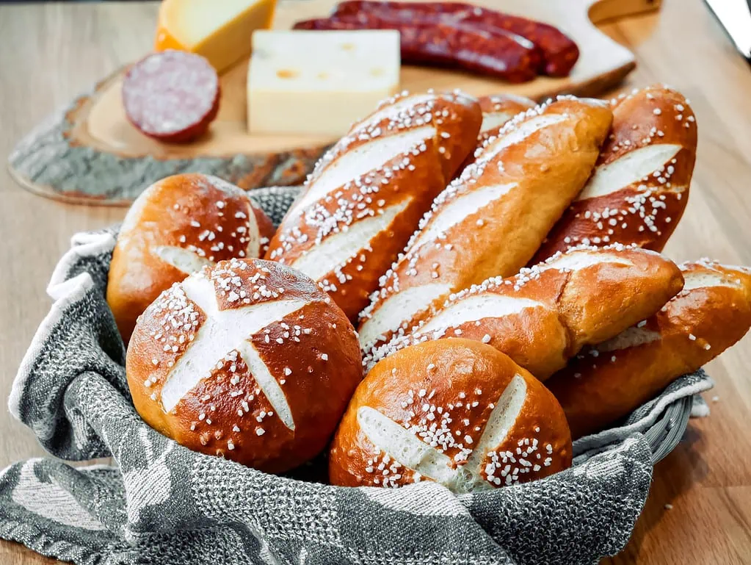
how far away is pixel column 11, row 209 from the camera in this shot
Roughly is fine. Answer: 845mm
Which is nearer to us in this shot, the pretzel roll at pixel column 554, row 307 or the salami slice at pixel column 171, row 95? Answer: the pretzel roll
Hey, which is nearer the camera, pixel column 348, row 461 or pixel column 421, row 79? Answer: pixel column 348, row 461
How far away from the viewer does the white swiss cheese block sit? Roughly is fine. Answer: 884mm
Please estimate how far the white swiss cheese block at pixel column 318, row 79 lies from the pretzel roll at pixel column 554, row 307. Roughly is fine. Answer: 319mm
